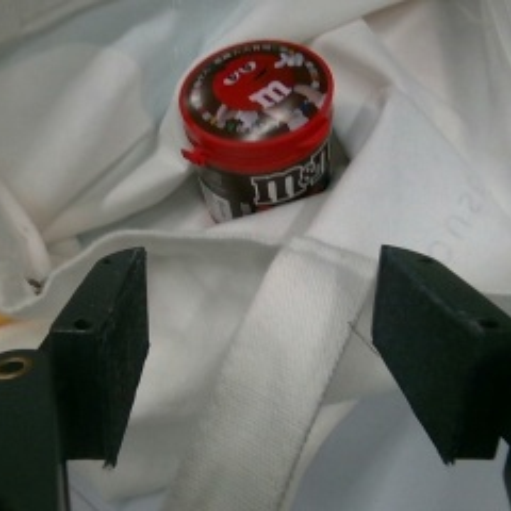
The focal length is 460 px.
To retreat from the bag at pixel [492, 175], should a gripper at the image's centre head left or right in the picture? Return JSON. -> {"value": "left"}
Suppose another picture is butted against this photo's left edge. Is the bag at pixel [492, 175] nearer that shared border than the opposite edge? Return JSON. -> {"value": "no"}
